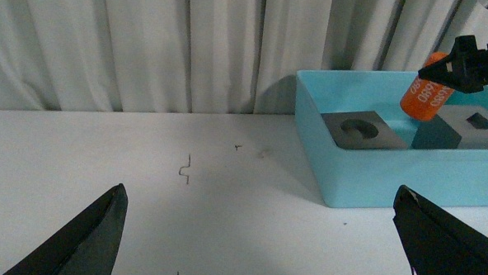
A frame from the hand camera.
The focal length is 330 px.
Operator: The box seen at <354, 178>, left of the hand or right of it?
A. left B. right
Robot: B
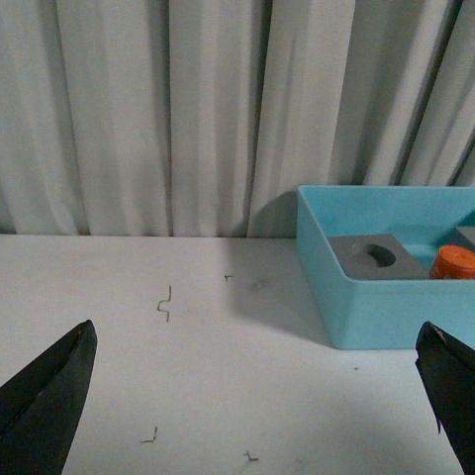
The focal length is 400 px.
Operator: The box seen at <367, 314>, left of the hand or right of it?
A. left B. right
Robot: B
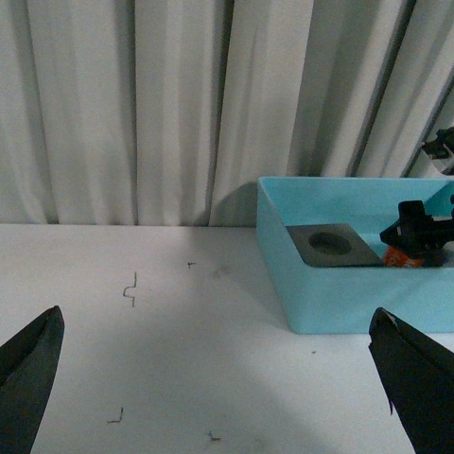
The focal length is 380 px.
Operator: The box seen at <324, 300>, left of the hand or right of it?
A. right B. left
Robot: A
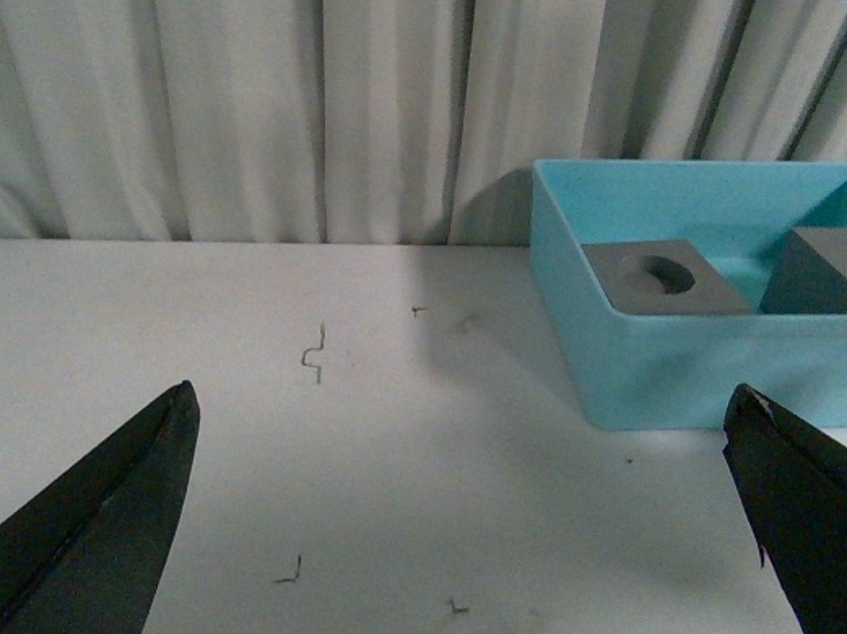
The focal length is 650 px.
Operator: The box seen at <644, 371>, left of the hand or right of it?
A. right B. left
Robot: A
